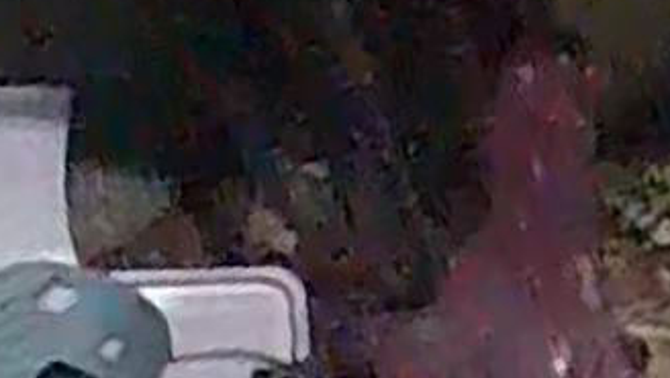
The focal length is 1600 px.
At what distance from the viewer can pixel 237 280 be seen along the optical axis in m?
1.042

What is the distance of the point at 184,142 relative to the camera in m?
1.158

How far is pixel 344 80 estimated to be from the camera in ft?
3.731

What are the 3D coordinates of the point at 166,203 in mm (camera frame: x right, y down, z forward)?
(-126, 11, 1204)

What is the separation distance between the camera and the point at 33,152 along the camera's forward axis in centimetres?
104.7

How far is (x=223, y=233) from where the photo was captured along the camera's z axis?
1247 mm

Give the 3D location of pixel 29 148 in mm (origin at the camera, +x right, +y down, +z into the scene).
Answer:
(-195, -26, 1032)

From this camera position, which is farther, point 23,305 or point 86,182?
point 86,182

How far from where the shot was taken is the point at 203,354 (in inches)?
38.51

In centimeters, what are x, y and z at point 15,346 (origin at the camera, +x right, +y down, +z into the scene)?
(-19.0, 9.4, 95.9)

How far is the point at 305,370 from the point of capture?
0.975 metres

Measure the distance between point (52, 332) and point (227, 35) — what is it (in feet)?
0.782

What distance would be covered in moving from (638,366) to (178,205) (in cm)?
37.0

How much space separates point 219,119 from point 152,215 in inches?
4.26

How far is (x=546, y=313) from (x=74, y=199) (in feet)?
1.203

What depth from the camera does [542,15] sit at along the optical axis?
1.095 m

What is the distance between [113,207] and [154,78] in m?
0.141

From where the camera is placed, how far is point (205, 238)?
1.244 meters

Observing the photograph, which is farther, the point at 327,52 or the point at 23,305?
the point at 327,52

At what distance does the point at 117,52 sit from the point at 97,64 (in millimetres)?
16
